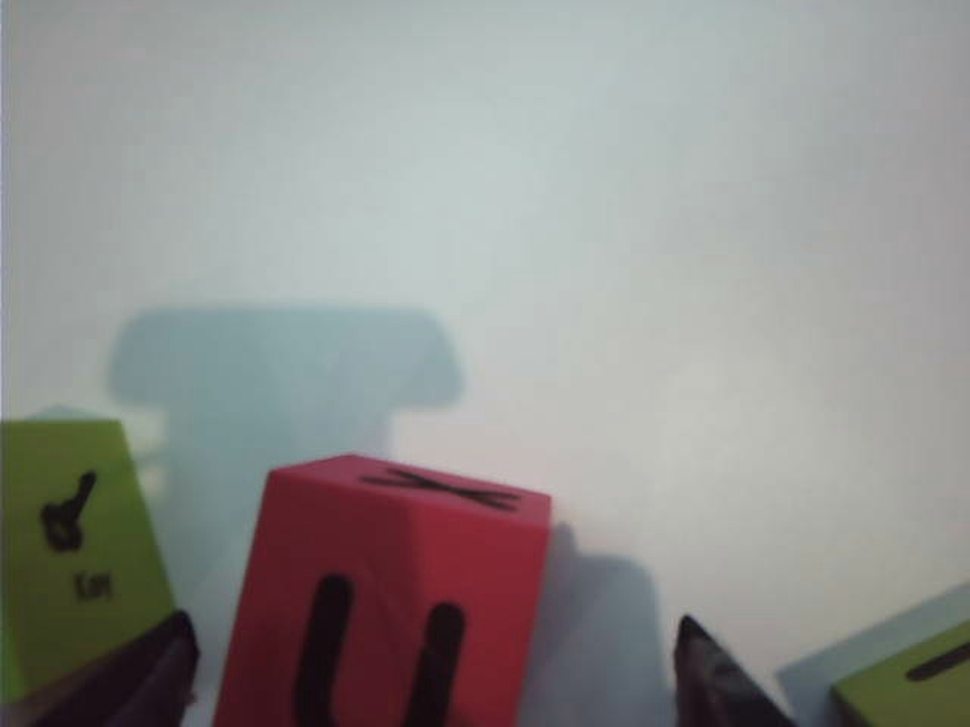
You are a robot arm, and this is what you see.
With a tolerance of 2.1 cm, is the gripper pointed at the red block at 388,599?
yes
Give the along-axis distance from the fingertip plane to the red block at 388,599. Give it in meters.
About 0.013 m.
